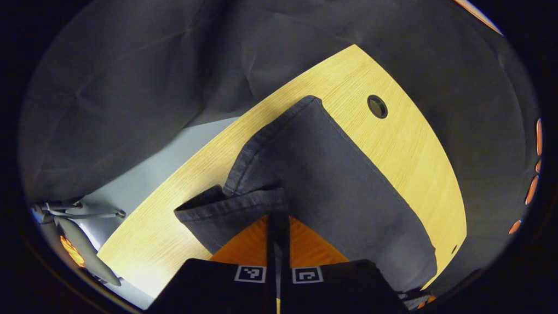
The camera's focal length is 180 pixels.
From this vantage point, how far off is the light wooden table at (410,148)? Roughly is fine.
Approx. 0.31 meters
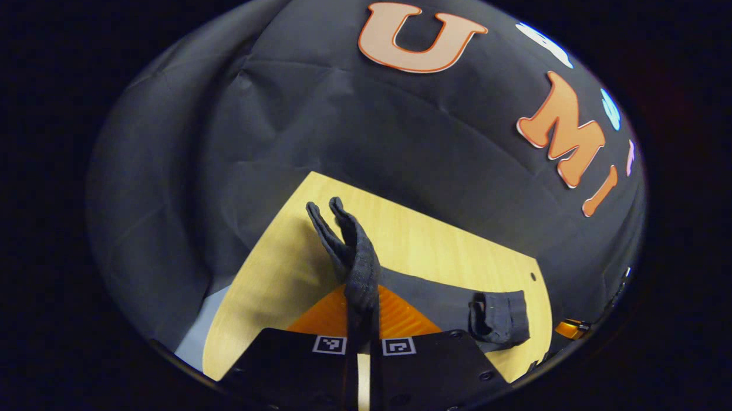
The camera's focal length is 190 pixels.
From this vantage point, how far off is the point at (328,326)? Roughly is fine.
Approx. 0.08 meters
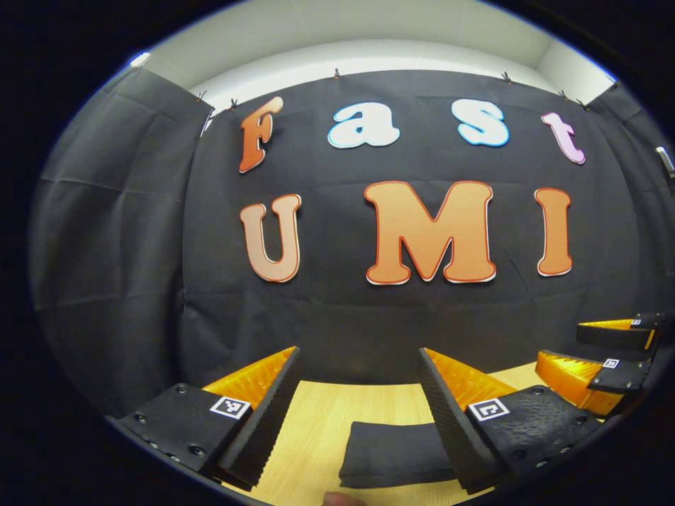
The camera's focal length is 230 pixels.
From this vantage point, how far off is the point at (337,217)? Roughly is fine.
Approx. 0.68 meters
